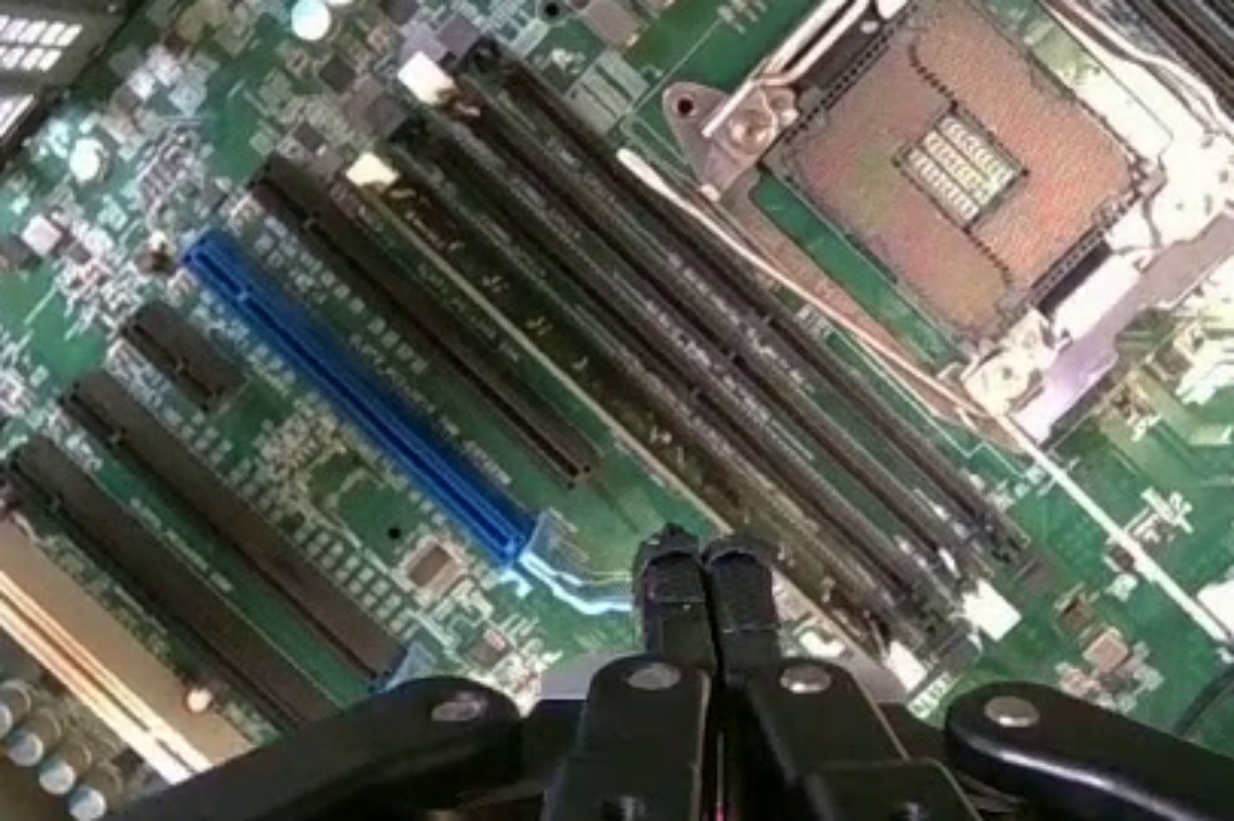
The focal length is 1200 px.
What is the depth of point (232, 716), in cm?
25.7
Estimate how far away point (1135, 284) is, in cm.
22.7
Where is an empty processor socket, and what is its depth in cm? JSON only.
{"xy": [965, 153], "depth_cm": 23.4}
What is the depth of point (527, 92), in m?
0.233
